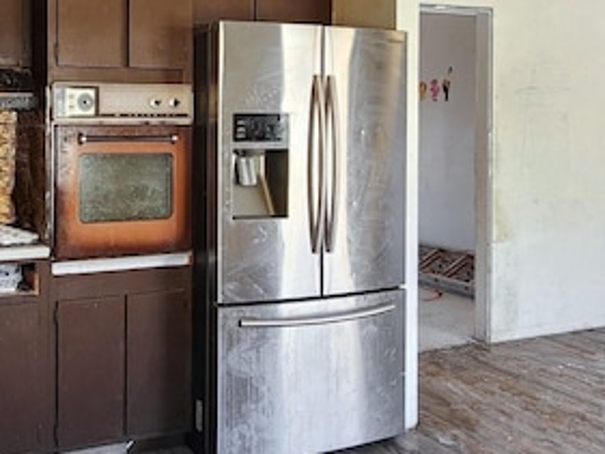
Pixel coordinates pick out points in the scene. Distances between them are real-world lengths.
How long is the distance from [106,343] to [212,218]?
2.34 feet

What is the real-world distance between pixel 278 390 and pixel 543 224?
113 inches

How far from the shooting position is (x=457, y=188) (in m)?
7.02

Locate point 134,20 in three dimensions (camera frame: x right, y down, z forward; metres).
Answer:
(-0.73, -0.90, 3.08)

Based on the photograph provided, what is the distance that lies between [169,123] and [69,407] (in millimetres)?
1300

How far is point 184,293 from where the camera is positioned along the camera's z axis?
3.31 metres

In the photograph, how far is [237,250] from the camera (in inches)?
124

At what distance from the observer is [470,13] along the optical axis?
16.7 feet

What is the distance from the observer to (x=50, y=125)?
114 inches

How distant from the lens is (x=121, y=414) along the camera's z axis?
3.22 metres

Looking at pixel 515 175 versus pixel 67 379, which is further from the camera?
pixel 515 175

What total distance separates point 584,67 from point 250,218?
3.42 metres

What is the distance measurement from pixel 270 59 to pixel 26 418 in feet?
6.01

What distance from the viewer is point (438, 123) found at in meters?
7.06

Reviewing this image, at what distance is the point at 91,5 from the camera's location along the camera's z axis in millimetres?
2985

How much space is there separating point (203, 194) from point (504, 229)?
8.76 feet

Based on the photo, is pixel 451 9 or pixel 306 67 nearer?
pixel 306 67

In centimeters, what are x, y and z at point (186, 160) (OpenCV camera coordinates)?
(-52, -30, 324)

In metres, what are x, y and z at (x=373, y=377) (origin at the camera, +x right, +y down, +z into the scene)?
(0.30, 0.68, 3.54)

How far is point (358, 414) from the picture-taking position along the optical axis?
3510 millimetres

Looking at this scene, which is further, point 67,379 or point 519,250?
point 519,250
